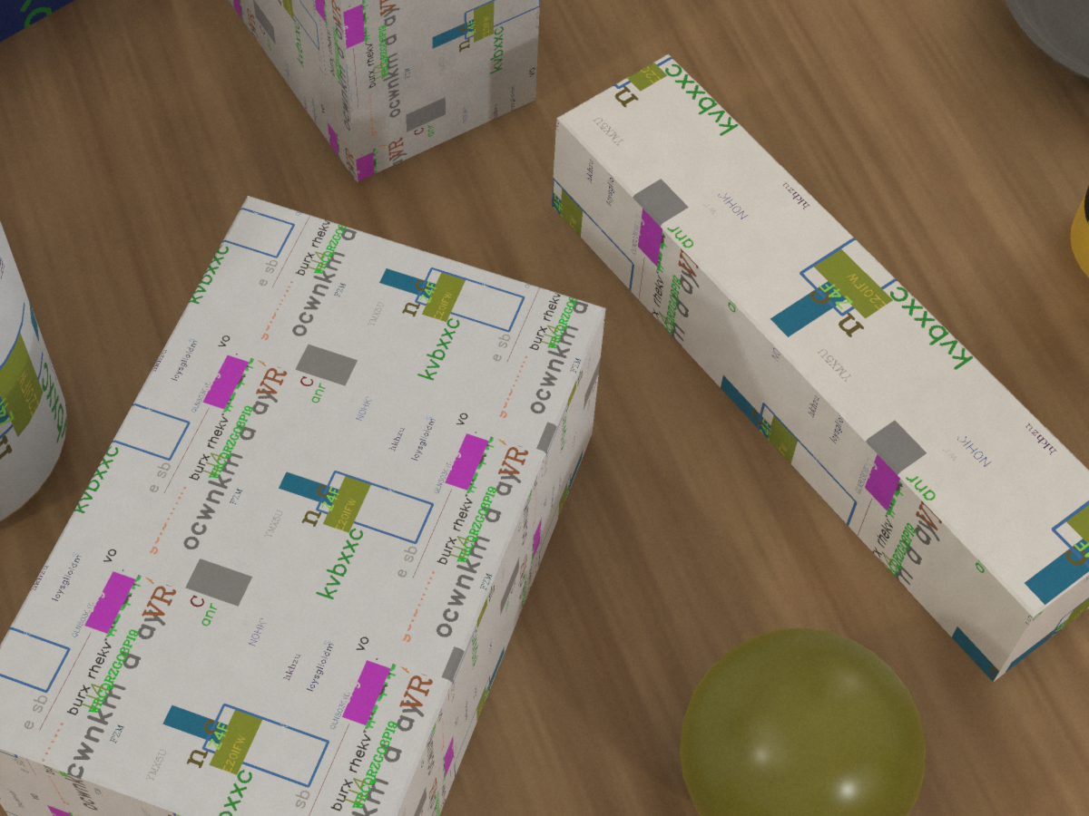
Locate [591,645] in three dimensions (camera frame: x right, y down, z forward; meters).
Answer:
(0.012, 0.061, 0.485)

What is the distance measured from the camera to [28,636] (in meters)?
0.41

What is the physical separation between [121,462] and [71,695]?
57 mm

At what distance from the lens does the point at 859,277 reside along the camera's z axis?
0.49 m

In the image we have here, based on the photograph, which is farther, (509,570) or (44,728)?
(509,570)

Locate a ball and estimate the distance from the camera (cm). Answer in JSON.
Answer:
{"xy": [802, 731], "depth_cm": 41.6}

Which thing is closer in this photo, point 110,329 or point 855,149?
point 110,329

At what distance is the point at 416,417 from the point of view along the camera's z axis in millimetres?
444

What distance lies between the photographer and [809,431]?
49.3cm

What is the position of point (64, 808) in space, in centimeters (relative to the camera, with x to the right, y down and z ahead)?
(-10.8, 9.0, 42.4)

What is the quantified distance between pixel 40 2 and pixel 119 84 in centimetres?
3.7

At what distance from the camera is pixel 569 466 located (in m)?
0.49

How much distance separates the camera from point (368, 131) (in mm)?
540

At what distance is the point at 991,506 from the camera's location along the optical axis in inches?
18.18

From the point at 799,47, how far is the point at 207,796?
31.3cm

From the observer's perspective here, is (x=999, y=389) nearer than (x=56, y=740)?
No

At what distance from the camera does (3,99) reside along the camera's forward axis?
56.9 centimetres

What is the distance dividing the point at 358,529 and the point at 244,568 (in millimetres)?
27
